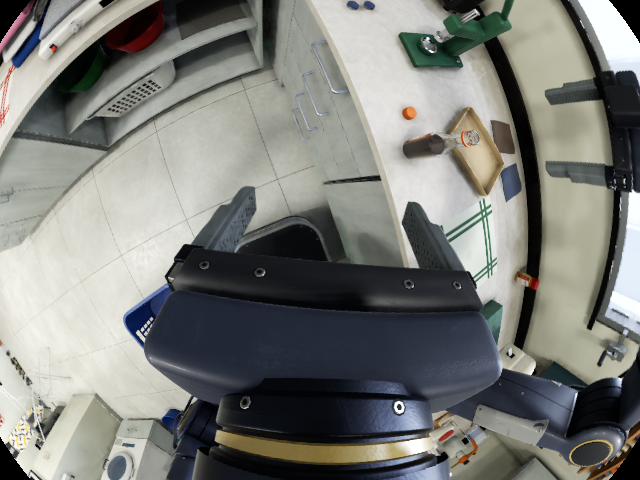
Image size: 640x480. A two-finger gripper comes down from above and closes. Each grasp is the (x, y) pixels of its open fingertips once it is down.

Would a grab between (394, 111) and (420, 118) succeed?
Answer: Yes

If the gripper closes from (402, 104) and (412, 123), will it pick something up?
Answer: Yes

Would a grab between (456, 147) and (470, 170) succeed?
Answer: No

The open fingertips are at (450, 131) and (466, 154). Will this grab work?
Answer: Yes

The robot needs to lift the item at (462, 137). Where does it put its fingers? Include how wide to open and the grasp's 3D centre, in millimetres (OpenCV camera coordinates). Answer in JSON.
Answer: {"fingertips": [[454, 125], [462, 155]], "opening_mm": 48, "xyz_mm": [214, -154, 281]}

